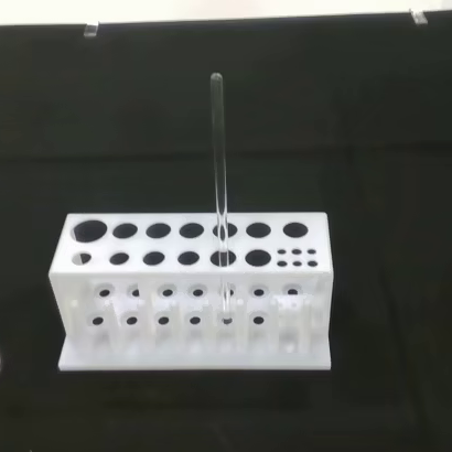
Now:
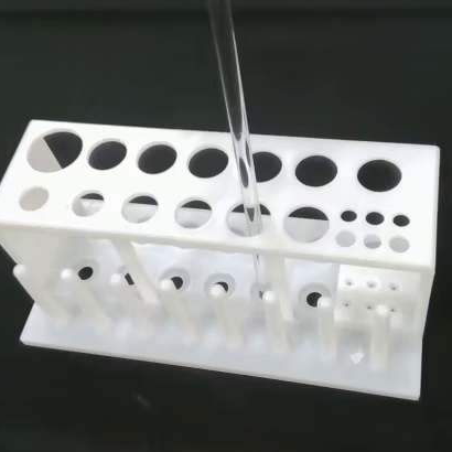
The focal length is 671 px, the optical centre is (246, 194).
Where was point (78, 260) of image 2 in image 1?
[91, 314]
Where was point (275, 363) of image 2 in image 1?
[239, 359]
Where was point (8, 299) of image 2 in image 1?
[43, 344]
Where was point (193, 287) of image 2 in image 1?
[176, 322]
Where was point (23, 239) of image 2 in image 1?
[74, 286]
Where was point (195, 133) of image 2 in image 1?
[181, 215]
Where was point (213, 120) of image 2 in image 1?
hidden
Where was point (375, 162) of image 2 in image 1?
[291, 224]
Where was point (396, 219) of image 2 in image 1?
[308, 251]
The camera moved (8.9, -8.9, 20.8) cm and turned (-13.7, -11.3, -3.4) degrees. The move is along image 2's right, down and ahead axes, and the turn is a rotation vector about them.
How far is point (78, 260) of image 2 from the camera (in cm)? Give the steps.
Match in image 1: (91, 314)
Lens distortion: small
Without the rotation = (91, 314) rotated by (13.7, 11.3, 3.4) degrees = (226, 146)
Parallax in x = 226 − 78 = 148 px
Pixels from centre = 226 − 246 = -20 px
Depth = (focal length × move right − pixels from centre × move ahead) ÷ parallax = (671 × 8.9 − (-20) × 20.8) ÷ 148 = (5971.9 − (-416)) ÷ 148 = 6387.9 ÷ 148 = 43.2 cm
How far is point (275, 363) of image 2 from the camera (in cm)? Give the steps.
Match in image 1: (239, 359)
Lens distortion: small
Without the rotation = (239, 359) rotated by (13.7, 11.3, 3.4) degrees = (367, 199)
Parallax in y = 199 − 363 = -164 px
Pixels from centre = 199 − 194 = 5 px
Depth = (focal length × move down − pixels from centre × move ahead) ÷ parallax = (671 × (-8.9) − 5 × 20.8) ÷ (-164) = (-5971.9 − 104) ÷ (-164) = -6075.9 ÷ (-164) = 37.0 cm
